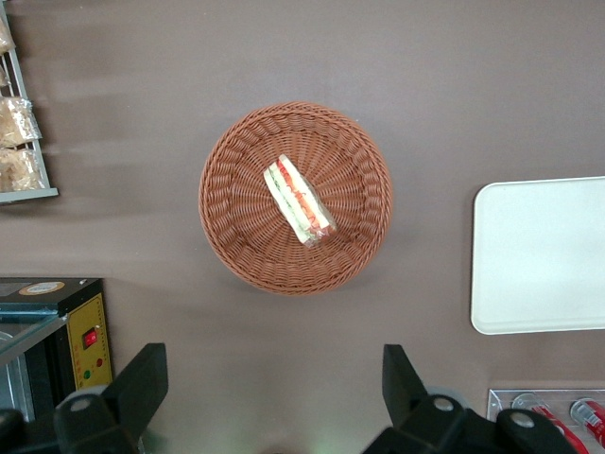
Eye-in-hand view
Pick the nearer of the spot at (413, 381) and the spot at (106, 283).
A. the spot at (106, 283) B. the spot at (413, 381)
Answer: B. the spot at (413, 381)
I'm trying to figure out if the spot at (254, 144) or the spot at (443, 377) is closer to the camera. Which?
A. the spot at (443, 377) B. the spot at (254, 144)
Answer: B. the spot at (254, 144)
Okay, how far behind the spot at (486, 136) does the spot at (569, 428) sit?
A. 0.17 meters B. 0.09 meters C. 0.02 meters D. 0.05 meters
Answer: B. 0.09 meters
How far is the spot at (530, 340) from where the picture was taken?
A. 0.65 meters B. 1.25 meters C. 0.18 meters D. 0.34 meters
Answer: A. 0.65 meters
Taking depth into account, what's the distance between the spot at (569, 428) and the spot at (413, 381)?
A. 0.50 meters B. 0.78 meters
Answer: B. 0.78 meters
